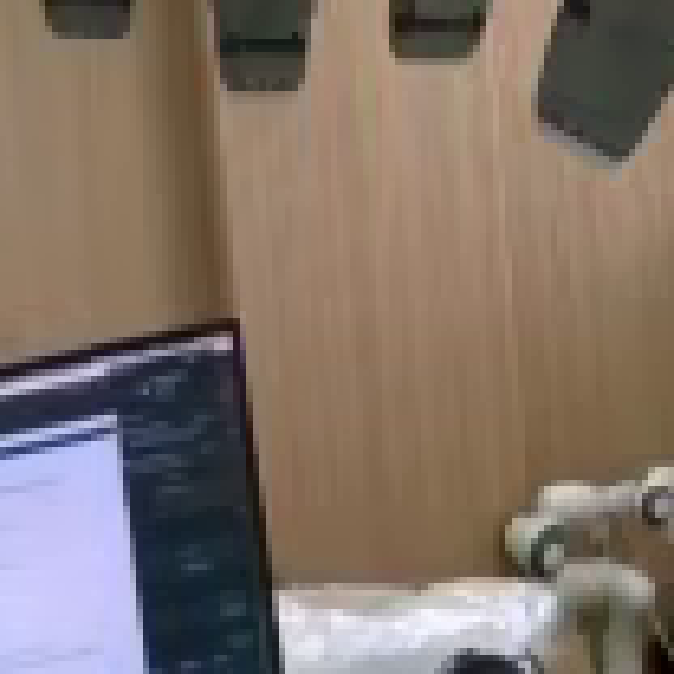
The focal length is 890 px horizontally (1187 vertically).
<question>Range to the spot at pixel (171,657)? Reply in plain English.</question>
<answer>Looks like 0.86 m.</answer>
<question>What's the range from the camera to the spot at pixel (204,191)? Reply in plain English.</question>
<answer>It's about 2.67 m away.</answer>
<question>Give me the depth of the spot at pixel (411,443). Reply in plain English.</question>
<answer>Looks like 2.70 m.</answer>
